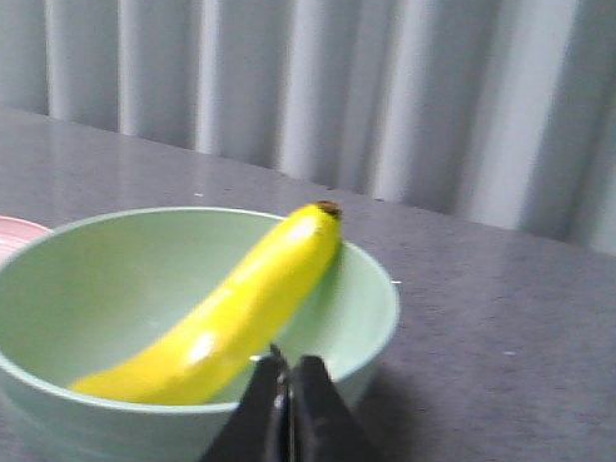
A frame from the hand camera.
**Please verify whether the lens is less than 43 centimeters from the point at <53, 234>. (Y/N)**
Y

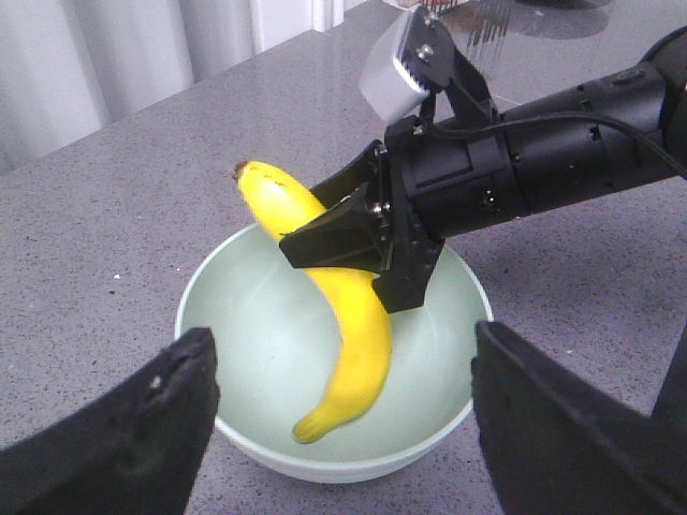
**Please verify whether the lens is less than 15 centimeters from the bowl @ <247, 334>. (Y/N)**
N

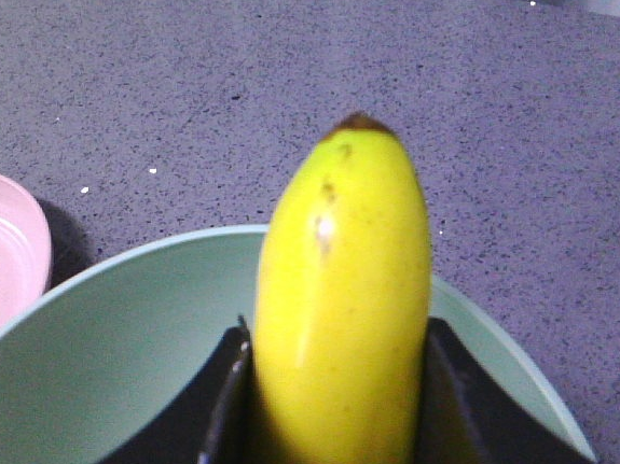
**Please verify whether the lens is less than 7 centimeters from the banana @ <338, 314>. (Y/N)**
N

